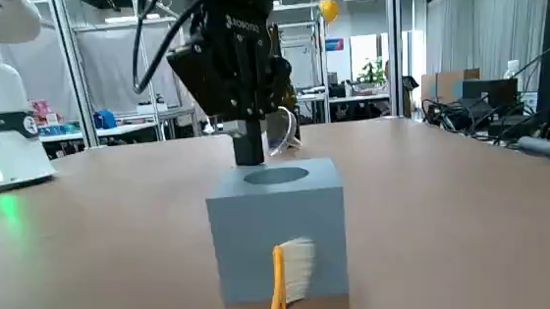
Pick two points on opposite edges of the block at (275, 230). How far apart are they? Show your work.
True size ≈ 8.7 cm
Edge pixels: (212, 237), (343, 224)
Apparent size = √((343 - 212)² + (237 - 224)²) = 132 px
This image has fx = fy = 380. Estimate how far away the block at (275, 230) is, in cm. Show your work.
Depth = focal length · true size / apparent size = 380 · 8.7 / 132 = 25.0 cm
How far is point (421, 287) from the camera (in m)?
0.27
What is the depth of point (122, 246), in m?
0.40
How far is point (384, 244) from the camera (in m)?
0.34
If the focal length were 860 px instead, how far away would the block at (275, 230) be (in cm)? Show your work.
Depth = focal length · true size / apparent size = 860 · 8.7 / 132 = 56.7 cm
